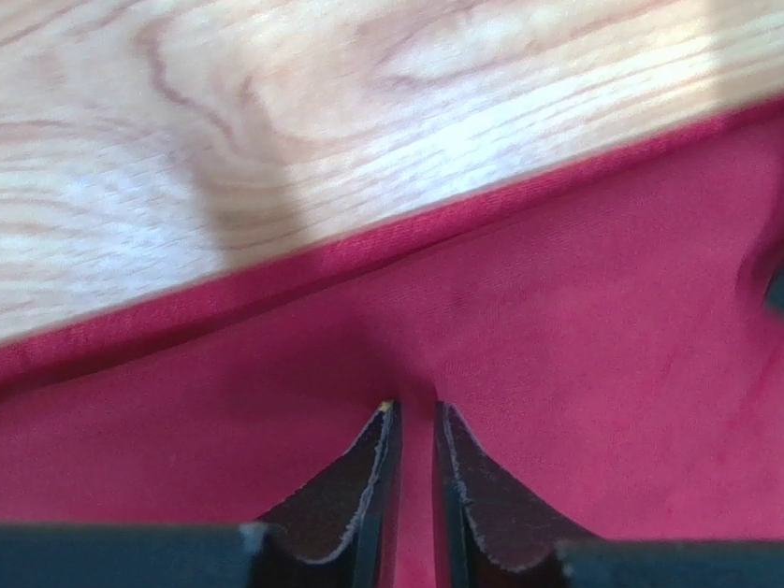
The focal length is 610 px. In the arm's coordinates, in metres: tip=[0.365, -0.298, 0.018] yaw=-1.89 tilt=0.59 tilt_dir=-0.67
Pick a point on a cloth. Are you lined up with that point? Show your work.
Cloth: at (550, 305)
Where the gripper would land: (412, 410)
Offset right in the picture ≈ 0.034 m
Offset up in the picture ≈ 0.027 m
Picture right, in the arm's axes = (cos(yaw), sin(yaw)) = (cos(-1.89), sin(-1.89)) = (-0.314, -0.949)
Picture up, in the arm's axes = (-sin(yaw), cos(yaw)) = (0.949, -0.314)
Move = offset right · picture right + offset up · picture up = 0.034 · (-0.314, -0.949) + 0.027 · (0.949, -0.314) = (0.015, -0.041) m
Goal = tip + move = (0.365, -0.298) + (0.015, -0.041) = (0.380, -0.339) m
Distance to move = √(0.015² + (-0.041)²) = 0.044 m
Lined up (within 0.02 m)? 0.044 ≥ 0.02, so no
